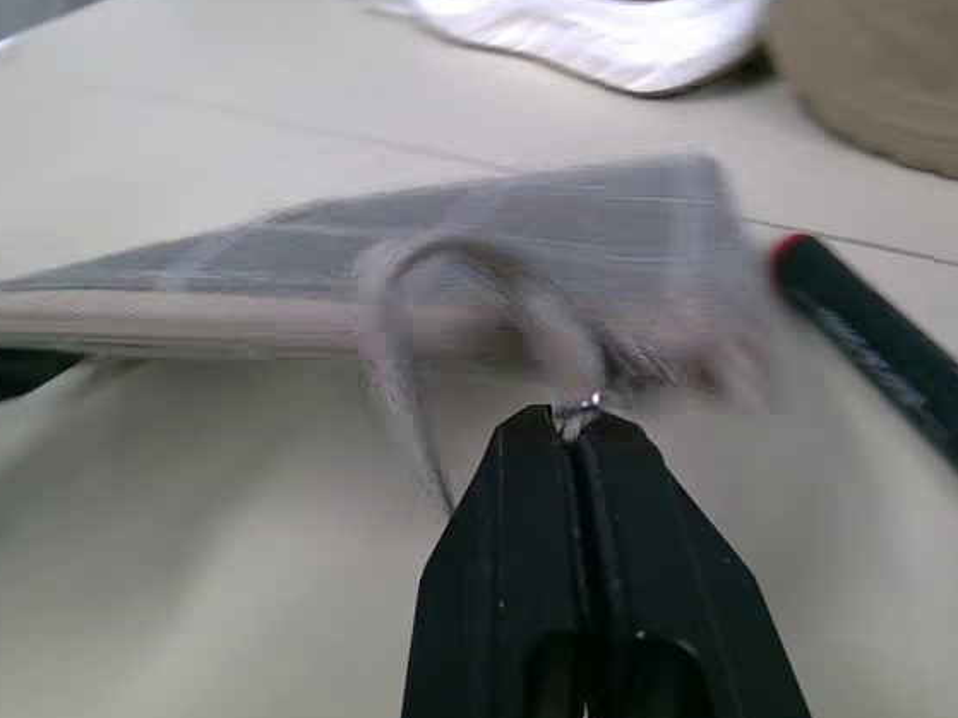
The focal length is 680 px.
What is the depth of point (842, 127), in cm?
27.2
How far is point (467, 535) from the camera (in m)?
0.069
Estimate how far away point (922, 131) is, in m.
0.248
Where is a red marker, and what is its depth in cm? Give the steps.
Location: (907, 379)
Edge pixels: (899, 411), (953, 358)
Span in pixels = sqrt((953 - 899)^2 + (411 - 358)^2) = 76 px
Real span: about 1.9 cm
Distance = focal length * real span / span in pixels = 680 * 1.9 / 76 = 17.0 cm
